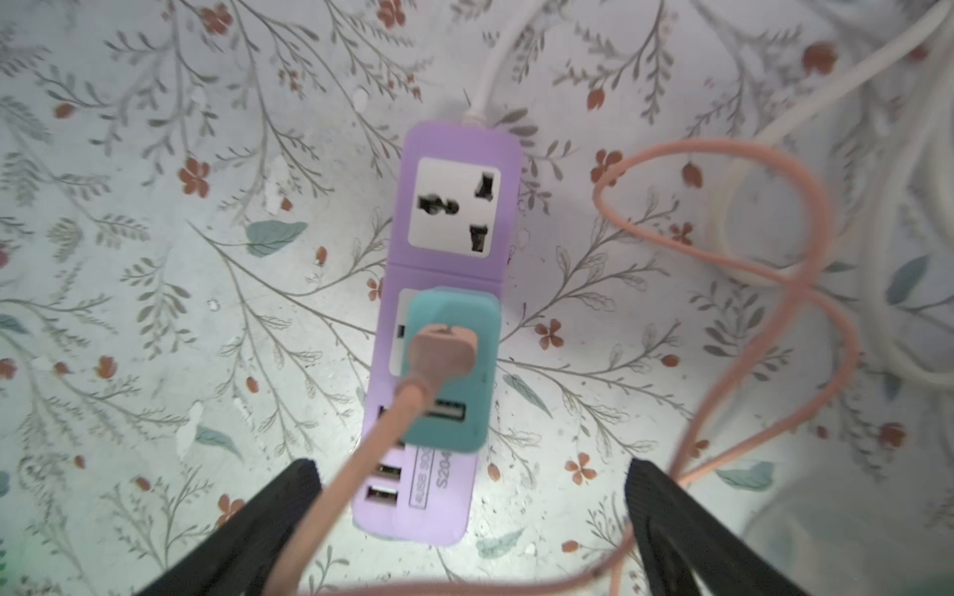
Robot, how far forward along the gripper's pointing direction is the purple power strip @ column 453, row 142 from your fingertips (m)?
about 0.07 m
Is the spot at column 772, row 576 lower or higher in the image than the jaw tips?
lower
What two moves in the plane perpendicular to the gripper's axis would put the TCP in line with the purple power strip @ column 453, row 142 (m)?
left 0.01 m, up 0.08 m
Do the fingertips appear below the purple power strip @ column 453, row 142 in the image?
yes
